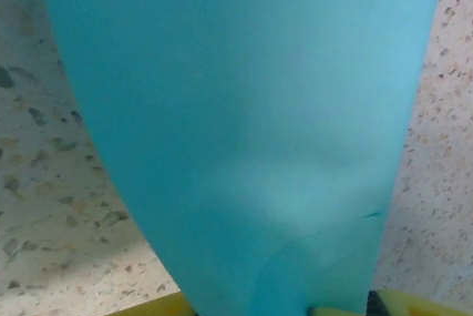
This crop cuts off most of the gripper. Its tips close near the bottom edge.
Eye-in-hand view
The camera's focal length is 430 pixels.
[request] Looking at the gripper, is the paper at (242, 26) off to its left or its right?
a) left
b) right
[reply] a)
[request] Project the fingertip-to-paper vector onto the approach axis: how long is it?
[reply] 2.5 centimeters.
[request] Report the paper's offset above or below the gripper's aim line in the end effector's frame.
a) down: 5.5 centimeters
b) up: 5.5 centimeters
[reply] b)
